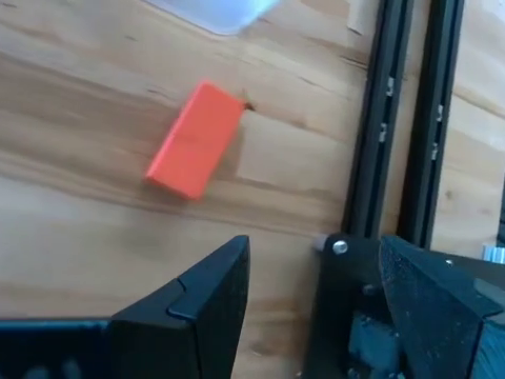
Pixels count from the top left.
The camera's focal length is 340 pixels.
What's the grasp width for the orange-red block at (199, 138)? My estimate is 2.9 centimetres.
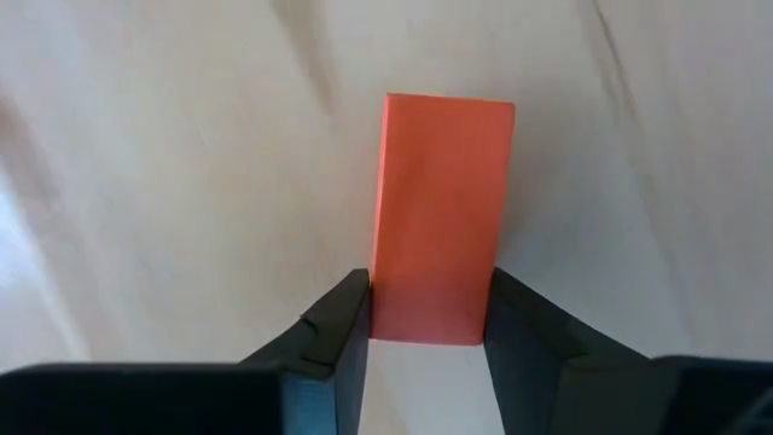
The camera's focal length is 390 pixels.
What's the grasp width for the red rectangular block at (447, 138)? My estimate is 2.8 centimetres.
